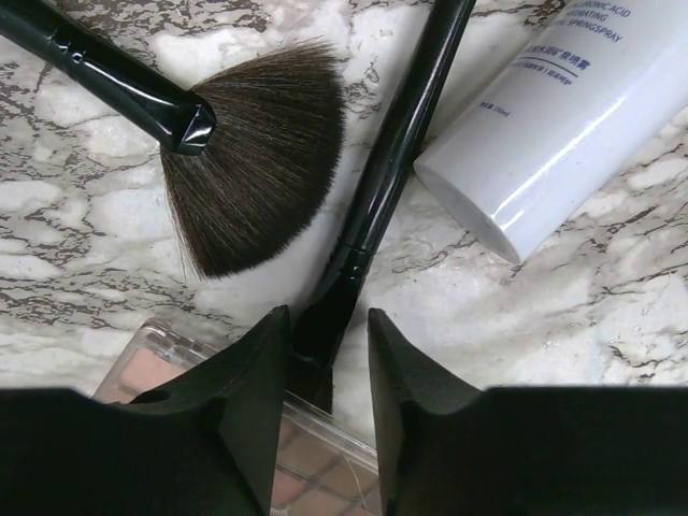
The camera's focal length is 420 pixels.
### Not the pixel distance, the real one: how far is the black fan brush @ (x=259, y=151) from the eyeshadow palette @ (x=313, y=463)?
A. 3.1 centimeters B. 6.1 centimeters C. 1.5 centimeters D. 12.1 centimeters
D

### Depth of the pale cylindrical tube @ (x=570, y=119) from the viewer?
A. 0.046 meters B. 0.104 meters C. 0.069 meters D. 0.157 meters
B

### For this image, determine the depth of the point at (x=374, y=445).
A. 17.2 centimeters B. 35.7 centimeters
A

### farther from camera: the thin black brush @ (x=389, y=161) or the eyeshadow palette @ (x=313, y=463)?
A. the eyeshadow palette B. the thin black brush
A

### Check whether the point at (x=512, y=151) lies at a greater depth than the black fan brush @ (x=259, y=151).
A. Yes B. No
B

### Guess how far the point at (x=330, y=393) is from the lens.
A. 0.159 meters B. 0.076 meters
A

